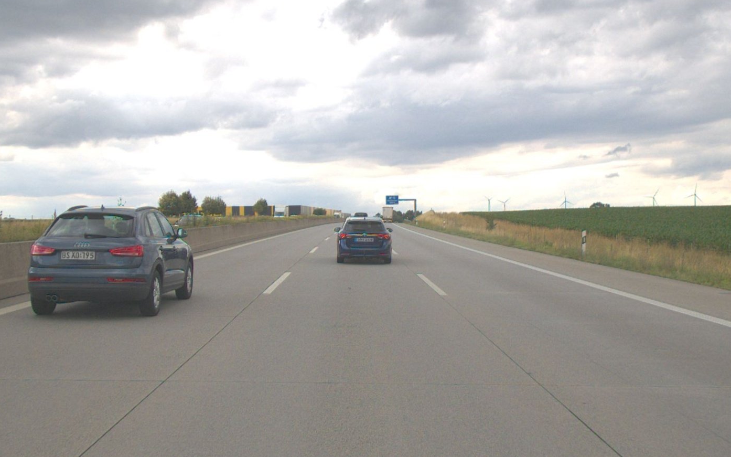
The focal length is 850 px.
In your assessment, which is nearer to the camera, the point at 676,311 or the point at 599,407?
the point at 599,407

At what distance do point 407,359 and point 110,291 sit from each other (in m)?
3.65

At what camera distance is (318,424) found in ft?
20.5

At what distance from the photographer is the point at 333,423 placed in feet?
20.4

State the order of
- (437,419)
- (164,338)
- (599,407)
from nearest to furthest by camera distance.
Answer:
1. (437,419)
2. (599,407)
3. (164,338)

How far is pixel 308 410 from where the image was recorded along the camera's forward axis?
6690 millimetres

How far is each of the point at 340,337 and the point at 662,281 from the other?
12.5 metres

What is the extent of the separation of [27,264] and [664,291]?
1317 centimetres

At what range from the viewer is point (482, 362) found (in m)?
8.94

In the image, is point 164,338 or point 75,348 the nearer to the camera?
point 75,348

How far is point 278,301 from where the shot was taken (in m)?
14.9

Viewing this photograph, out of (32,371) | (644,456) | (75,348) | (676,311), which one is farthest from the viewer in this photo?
(676,311)

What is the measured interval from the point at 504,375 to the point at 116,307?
4780 millimetres

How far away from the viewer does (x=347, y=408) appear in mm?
6844

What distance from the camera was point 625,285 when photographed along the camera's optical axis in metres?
19.6

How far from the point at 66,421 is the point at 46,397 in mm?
922

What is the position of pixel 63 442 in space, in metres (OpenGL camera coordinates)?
(-2.01, -1.36, -5.67)

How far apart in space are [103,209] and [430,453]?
648 cm

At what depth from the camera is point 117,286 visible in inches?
411

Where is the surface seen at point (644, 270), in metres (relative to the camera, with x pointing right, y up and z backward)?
(8.14, -1.17, -24.67)

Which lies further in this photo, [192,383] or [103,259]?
[103,259]

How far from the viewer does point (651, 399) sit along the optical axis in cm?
728

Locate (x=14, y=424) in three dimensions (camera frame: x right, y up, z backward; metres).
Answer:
(-2.54, -1.35, -6.17)
